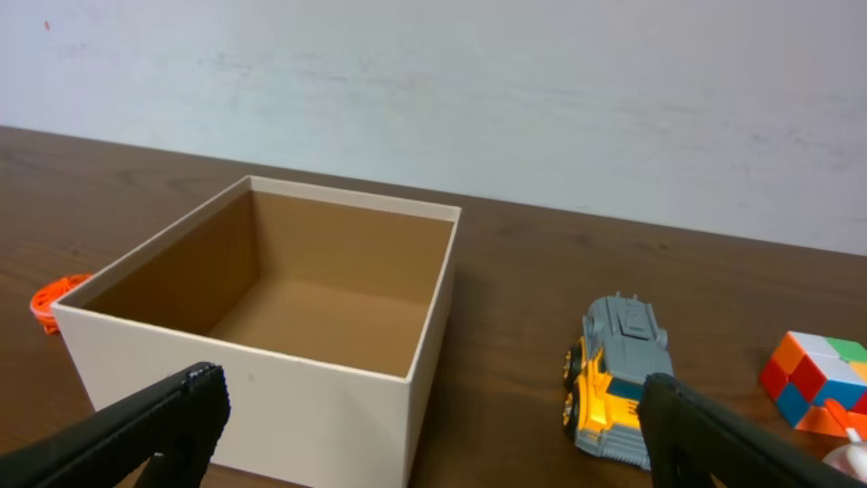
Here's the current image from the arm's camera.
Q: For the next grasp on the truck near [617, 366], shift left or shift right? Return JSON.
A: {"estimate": "right"}
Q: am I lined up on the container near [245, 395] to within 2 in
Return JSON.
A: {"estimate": false}
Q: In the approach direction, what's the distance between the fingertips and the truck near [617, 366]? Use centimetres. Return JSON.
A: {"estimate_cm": 13.5}
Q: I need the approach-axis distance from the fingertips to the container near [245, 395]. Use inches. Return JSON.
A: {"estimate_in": 3.5}
